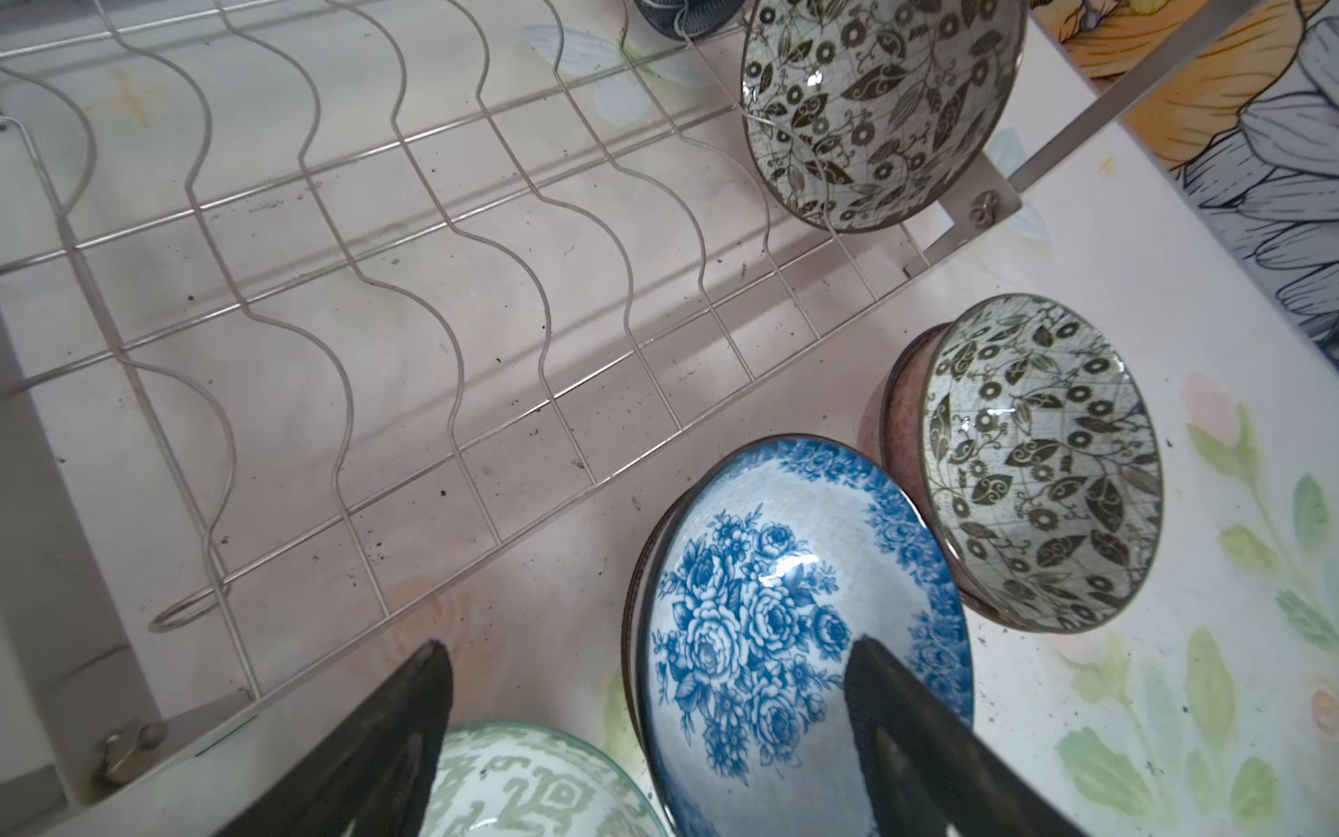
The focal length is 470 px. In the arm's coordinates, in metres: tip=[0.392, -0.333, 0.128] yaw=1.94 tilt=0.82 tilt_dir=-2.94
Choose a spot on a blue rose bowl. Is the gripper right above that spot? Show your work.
Blue rose bowl: at (783, 623)
Spot straight below the gripper: (622, 647)
Offset right in the picture: about 0.068 m
Offset up in the picture: about 0.002 m
Picture right, in the arm's axes = (cos(yaw), sin(yaw)) = (cos(1.94), sin(1.94)) = (-0.361, 0.933)
Picture up, in the arm's axes = (-sin(yaw), cos(yaw)) = (-0.933, -0.361)
Move = offset right * picture right + offset up * picture up = 0.068 * (-0.361, 0.933) + 0.002 * (-0.933, -0.361) = (-0.026, 0.063) m
Target = tip + move = (0.392, -0.333) + (-0.026, 0.063) = (0.366, -0.270) m
Length of the move = sqrt((-0.026)^2 + 0.063^2) = 0.068 m
Lined up (within 0.02 m)? 0.068 >= 0.02, so no
